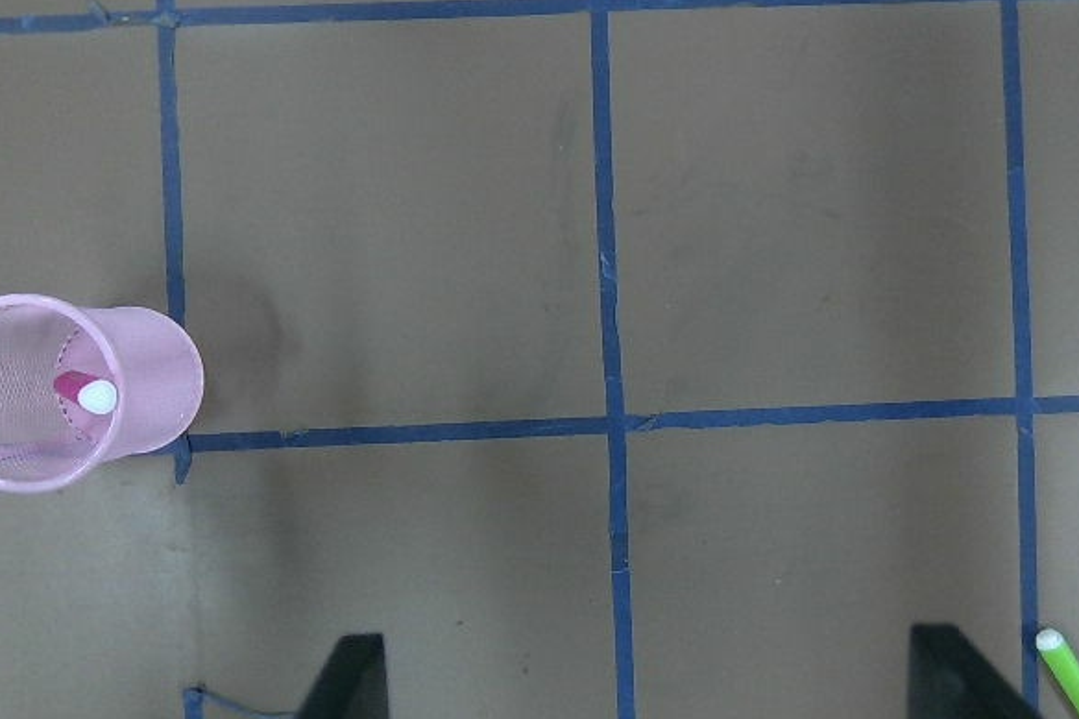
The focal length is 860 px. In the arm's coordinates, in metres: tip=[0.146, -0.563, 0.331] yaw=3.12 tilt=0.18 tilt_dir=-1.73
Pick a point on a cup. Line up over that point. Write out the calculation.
Cup: pixel (141, 383)
Spot straight below the gripper: (588, 478)
Offset right in the image ~ -0.211 m
Offset up in the image ~ 0.056 m
Image right, in the arm's axes = (cos(yaw), sin(yaw)) = (cos(3.12), sin(3.12)) = (-1.000, 0.022)
Image up, in the arm's axes = (-sin(yaw), cos(yaw)) = (-0.022, -1.000)
Move = offset right * image right + offset up * image up = -0.211 * (-1.000, 0.022) + 0.056 * (-0.022, -1.000) = (0.210, -0.061) m
Target = tip + move = (0.146, -0.563) + (0.210, -0.061) = (0.356, -0.624) m
Distance to move = sqrt(0.210**2 + (-0.061)**2) = 0.219 m
Already lined up (within 0.02 m)? 0.219 >= 0.02, so no
